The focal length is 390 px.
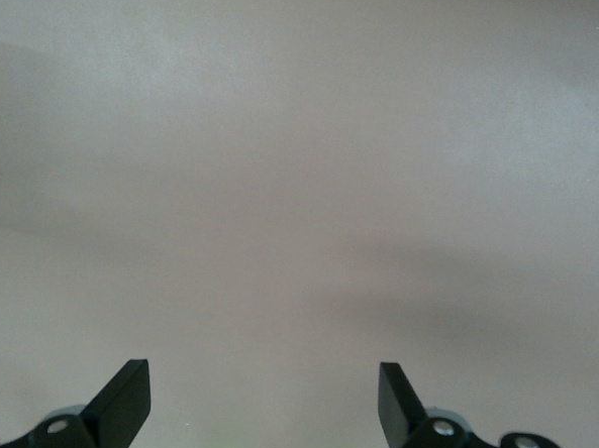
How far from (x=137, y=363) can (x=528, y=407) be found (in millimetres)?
663

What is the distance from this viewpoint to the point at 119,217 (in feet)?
1.81

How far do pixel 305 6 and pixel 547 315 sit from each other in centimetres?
55.1

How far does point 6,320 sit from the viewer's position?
584 mm

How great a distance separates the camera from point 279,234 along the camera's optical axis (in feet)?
1.82

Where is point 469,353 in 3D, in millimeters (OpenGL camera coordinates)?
(256, -196, -588)

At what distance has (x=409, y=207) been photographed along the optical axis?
54.4 centimetres

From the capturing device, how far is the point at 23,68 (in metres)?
0.51

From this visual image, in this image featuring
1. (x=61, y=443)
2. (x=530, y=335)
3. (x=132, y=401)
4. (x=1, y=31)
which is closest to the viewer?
(x=61, y=443)

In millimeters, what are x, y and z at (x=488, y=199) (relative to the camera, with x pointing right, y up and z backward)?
(261, 34, -541)

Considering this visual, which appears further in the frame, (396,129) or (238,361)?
(238,361)

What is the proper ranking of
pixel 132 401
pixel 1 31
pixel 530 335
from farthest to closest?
1. pixel 530 335
2. pixel 1 31
3. pixel 132 401

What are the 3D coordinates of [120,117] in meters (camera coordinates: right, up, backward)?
(-0.241, 0.144, -0.523)

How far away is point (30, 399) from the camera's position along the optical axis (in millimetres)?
611

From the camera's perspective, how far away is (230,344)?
1.931 feet

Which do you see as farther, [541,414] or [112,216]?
[541,414]

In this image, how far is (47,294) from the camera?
575mm

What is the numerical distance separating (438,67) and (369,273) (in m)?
0.29

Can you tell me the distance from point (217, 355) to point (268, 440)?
0.17 meters

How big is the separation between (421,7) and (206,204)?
379 mm

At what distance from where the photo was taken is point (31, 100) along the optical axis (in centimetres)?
51.9

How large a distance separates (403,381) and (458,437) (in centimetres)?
3.0

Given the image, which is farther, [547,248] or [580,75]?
[547,248]
